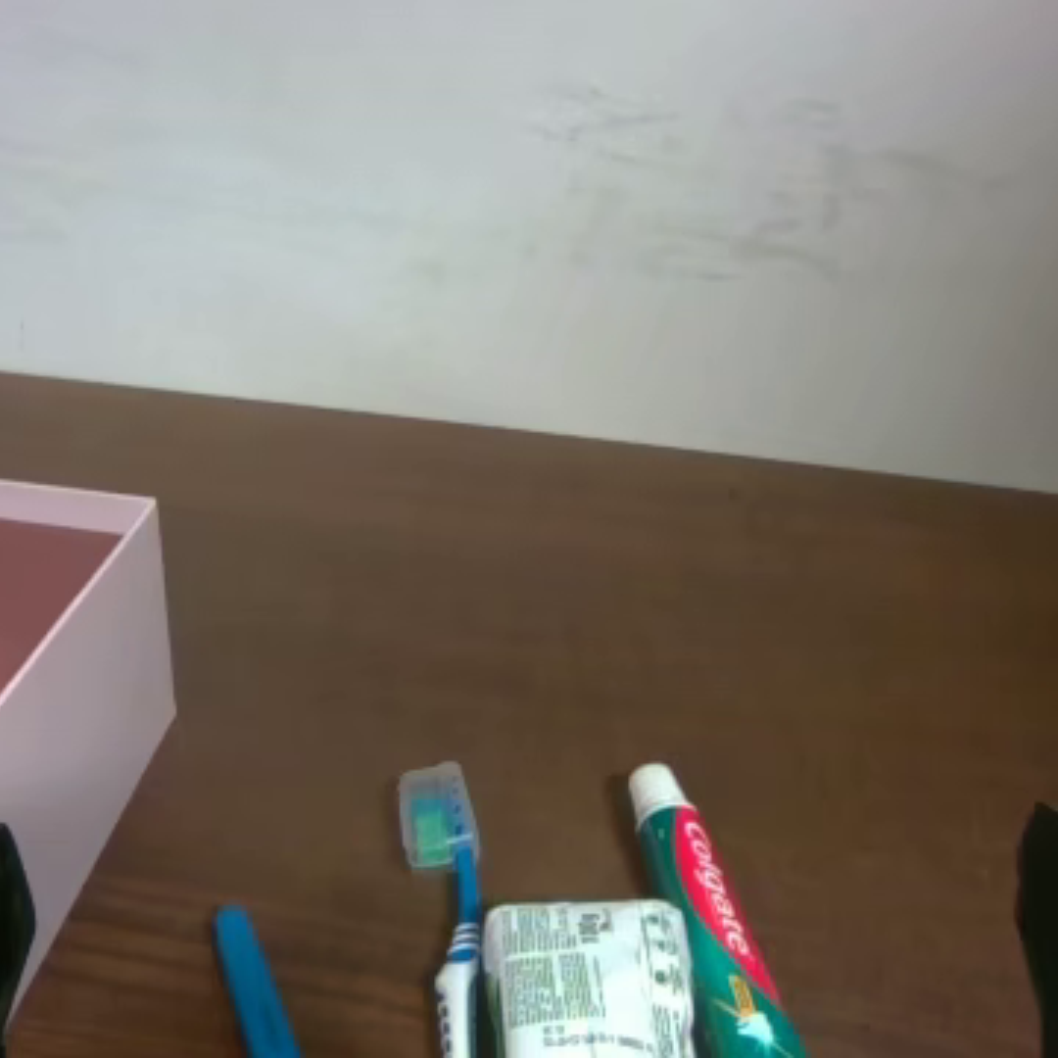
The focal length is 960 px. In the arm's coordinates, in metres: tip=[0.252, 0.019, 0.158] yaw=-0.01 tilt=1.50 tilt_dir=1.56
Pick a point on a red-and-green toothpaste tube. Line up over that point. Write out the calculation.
Red-and-green toothpaste tube: pixel (674, 827)
Where the gripper would land: below the picture
Error right in the picture ~ 0.074 m
Error up in the picture ~ 0.155 m
Picture right, in the arm's axes = (cos(yaw), sin(yaw)) = (cos(-0.01), sin(-0.01)) = (1.000, -0.010)
Picture up, in the arm's axes = (-sin(yaw), cos(yaw)) = (0.010, 1.000)
Move = error right * picture right + error up * picture up = 0.074 * (1.000, -0.010) + 0.155 * (0.010, 1.000) = (0.076, 0.154) m
Goal = tip + move = (0.252, 0.019) + (0.076, 0.154) = (0.328, 0.173) m
Distance to move = sqrt(0.076**2 + 0.154**2) = 0.172 m
Already lined up (within 0.02 m)? 0.172 >= 0.02, so no
